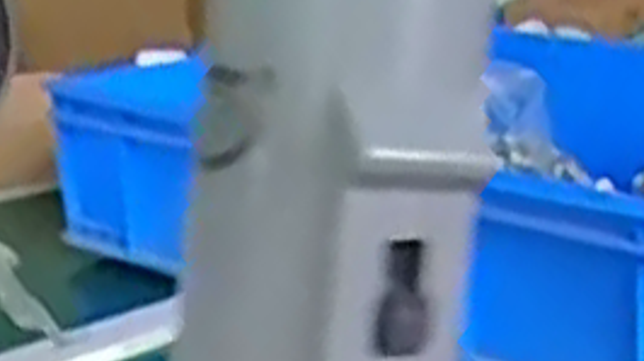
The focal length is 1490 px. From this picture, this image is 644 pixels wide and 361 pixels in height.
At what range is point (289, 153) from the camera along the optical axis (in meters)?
0.162

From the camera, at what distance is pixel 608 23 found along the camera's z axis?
203.4 centimetres

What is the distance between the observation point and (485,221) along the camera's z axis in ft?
2.460

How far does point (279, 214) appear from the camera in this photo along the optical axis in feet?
0.537

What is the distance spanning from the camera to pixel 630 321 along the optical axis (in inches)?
28.46

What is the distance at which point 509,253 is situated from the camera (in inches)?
29.93
